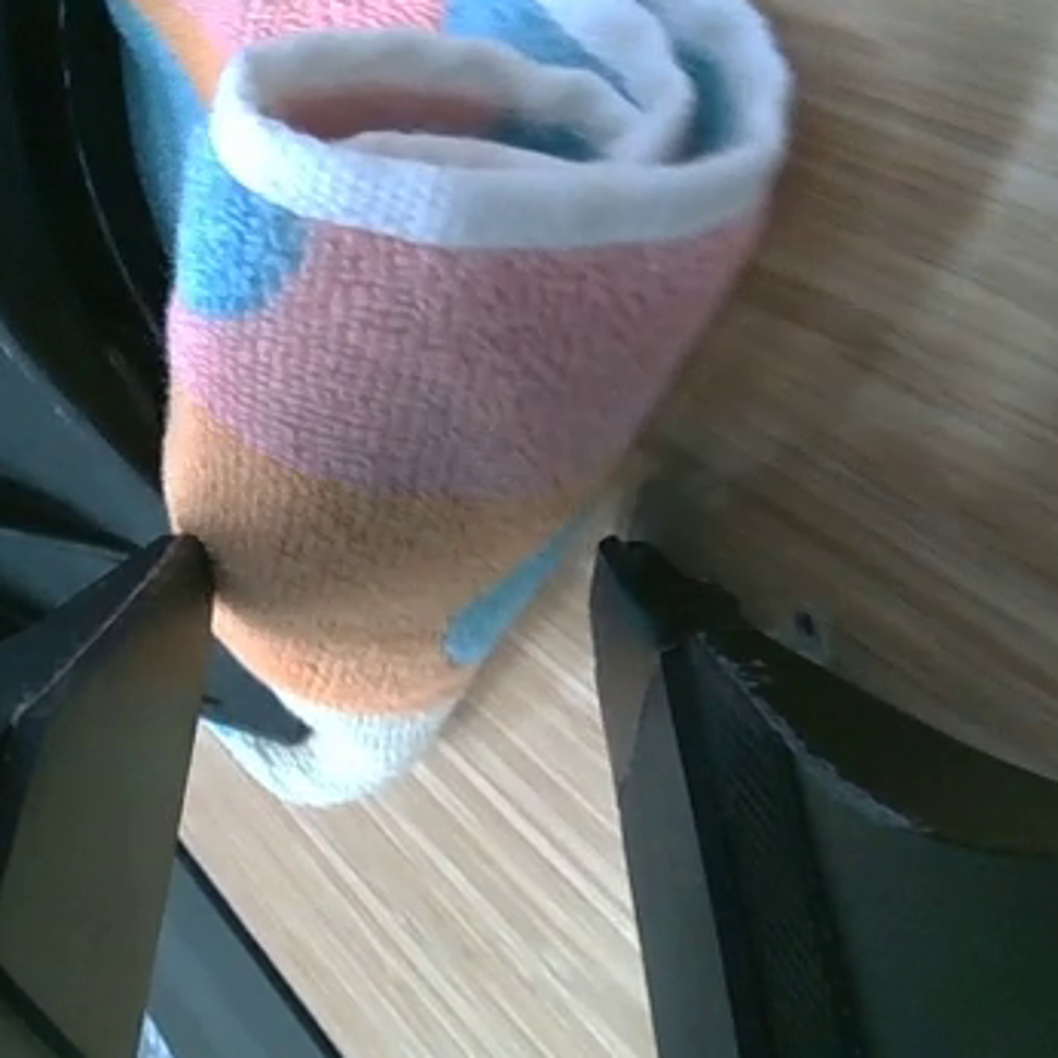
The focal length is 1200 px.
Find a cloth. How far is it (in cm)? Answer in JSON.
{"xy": [460, 123], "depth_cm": 11.8}
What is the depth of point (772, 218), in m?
0.119
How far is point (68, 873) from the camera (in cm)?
9.4
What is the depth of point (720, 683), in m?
0.102
